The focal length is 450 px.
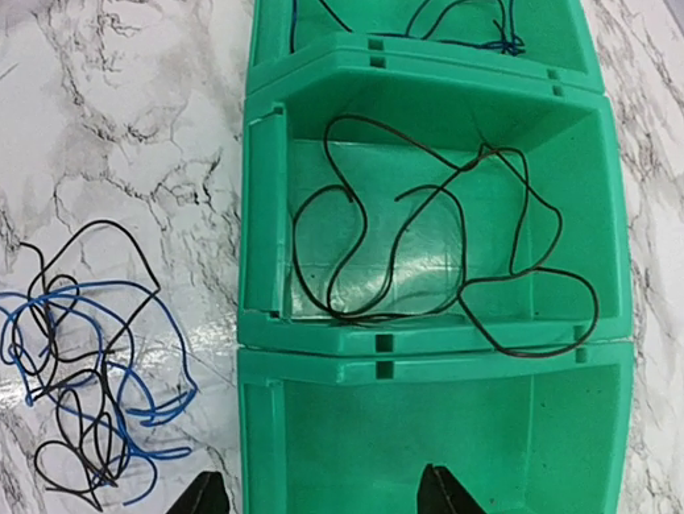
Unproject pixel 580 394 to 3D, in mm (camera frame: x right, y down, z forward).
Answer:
(123, 70, 204)

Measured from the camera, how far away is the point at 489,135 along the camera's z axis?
9.19 inches

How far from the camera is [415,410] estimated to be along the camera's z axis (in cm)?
23.9

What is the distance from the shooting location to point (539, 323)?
17.3 cm

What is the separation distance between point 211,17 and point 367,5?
0.100 m

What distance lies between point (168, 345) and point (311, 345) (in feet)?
0.323

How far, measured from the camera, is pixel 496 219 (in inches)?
10.17

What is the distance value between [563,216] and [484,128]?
6.3 centimetres

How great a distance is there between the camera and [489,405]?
0.807ft

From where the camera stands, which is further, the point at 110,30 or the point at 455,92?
the point at 110,30

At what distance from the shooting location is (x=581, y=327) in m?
0.176

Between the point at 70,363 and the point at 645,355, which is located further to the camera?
the point at 645,355

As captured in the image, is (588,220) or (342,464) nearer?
(588,220)

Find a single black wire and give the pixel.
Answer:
(295, 240)

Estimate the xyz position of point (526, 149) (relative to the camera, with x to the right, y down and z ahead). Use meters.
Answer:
(0.110, -0.064, 0.252)

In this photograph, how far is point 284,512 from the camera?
18.1 cm

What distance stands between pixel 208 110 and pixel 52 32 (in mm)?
133

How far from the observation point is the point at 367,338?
161mm
